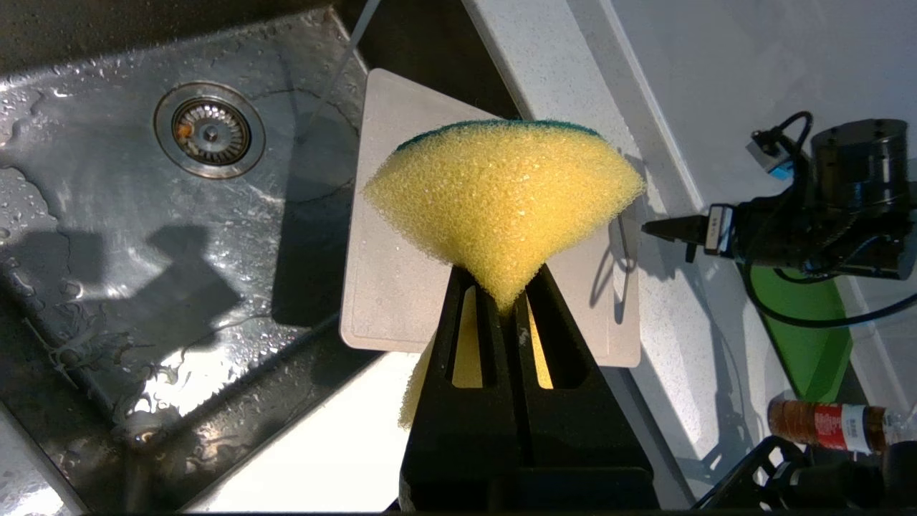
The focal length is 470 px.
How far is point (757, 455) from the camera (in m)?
0.540
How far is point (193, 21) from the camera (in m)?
0.398
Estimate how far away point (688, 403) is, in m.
0.510
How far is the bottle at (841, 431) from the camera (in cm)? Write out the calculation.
Actual size: about 5.7 cm
Opposite edges: (840, 449), (844, 404)
Size in the image = sqrt((844 - 840)^2 + (449 - 404)^2) = 45 px
Distance = focal length * actual size / size in the image = 470 * 5.7 / 45 = 59.5 cm
